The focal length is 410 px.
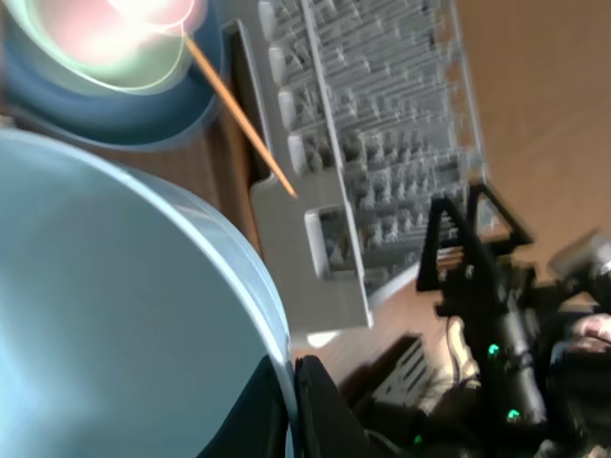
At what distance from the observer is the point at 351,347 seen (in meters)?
0.507

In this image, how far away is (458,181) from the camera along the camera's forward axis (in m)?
0.743

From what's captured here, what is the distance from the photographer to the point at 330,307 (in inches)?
14.70

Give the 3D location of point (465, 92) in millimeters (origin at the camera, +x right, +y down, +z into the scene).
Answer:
(282, -242, 743)

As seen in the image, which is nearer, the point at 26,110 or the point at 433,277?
the point at 26,110

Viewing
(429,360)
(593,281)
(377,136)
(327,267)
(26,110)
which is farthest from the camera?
(429,360)

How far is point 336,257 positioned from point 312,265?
0.023 meters

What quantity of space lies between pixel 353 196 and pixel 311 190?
0.176 metres

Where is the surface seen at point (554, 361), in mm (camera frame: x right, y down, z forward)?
(189, 102, 322)

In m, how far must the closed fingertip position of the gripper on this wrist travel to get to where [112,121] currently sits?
0.245

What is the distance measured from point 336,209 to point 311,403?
287 millimetres

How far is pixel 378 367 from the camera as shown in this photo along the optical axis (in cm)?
55.2

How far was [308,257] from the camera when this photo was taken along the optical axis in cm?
37.5

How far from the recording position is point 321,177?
35.3 centimetres

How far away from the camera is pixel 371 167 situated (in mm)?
550

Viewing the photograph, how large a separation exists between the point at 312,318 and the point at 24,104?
0.914 ft

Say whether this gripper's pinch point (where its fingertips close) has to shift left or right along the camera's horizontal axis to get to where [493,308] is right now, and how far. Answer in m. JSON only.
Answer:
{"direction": "right", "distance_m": 0.146}

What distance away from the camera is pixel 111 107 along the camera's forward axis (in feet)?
0.930

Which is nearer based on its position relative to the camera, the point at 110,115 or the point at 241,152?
the point at 110,115

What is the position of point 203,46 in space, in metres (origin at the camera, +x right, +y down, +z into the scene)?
(-0.080, -0.142, 0.317)

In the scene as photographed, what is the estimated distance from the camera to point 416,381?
1.970ft

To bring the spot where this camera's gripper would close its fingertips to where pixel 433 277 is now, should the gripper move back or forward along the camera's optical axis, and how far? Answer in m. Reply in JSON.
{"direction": "forward", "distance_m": 0.235}

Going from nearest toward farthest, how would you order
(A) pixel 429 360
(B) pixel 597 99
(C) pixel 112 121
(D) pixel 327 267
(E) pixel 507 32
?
(C) pixel 112 121 < (D) pixel 327 267 < (A) pixel 429 360 < (B) pixel 597 99 < (E) pixel 507 32

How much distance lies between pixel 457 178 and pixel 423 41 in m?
0.240

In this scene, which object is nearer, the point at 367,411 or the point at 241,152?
the point at 241,152

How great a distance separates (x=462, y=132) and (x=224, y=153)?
52.5 cm

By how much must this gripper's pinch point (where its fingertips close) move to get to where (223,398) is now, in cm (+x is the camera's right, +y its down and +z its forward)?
(-1.8, 1.5, 2.2)
